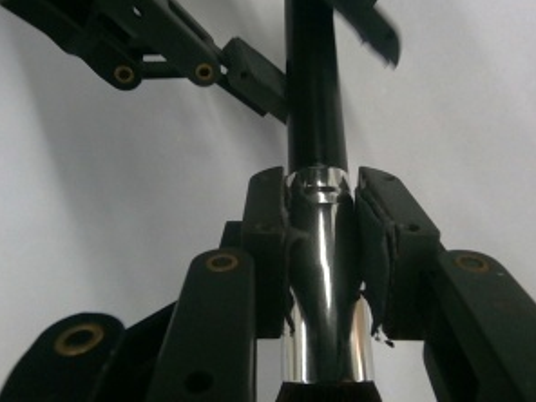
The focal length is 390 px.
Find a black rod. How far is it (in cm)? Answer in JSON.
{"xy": [315, 133], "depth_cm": 9.7}
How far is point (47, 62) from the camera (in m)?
0.181
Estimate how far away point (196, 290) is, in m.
0.065
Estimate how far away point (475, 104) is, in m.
0.165
